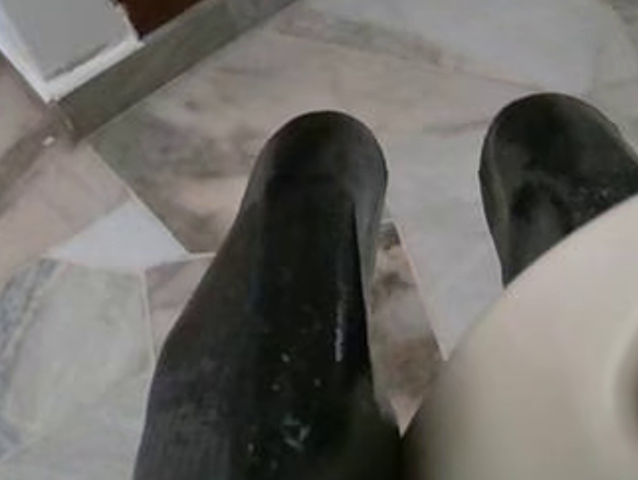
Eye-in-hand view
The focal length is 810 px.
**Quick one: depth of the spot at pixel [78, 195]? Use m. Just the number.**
1.103

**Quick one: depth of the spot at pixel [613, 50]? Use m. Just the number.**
1.099

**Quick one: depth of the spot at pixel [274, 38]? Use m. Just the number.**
1.212

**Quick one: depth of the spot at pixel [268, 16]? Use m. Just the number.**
1.234

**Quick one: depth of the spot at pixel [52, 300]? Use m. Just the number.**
1.018

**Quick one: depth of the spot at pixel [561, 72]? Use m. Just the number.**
1.090

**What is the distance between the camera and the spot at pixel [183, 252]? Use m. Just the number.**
1.025

